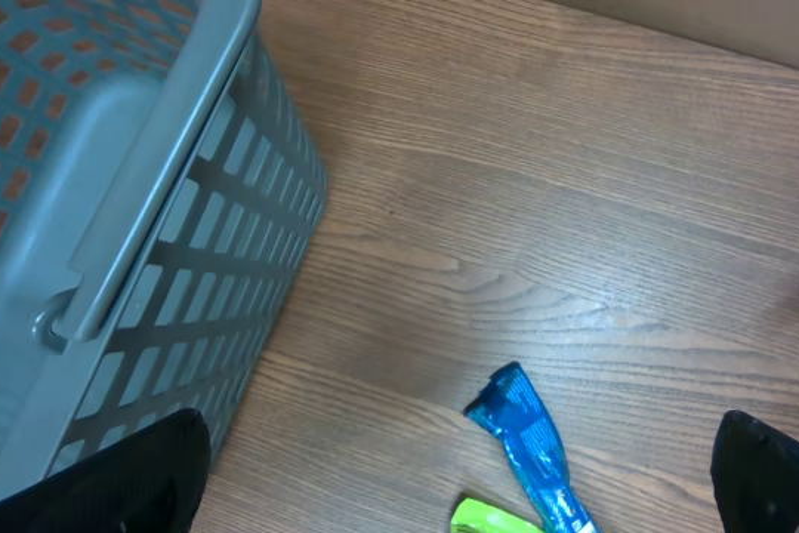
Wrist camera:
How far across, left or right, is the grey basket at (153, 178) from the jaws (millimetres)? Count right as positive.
-94
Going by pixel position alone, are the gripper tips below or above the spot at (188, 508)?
above
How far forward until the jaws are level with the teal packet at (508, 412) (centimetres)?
22
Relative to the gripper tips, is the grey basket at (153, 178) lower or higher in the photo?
higher
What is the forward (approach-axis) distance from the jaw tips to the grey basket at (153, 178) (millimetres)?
76
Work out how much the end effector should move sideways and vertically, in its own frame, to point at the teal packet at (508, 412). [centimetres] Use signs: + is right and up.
4, -20
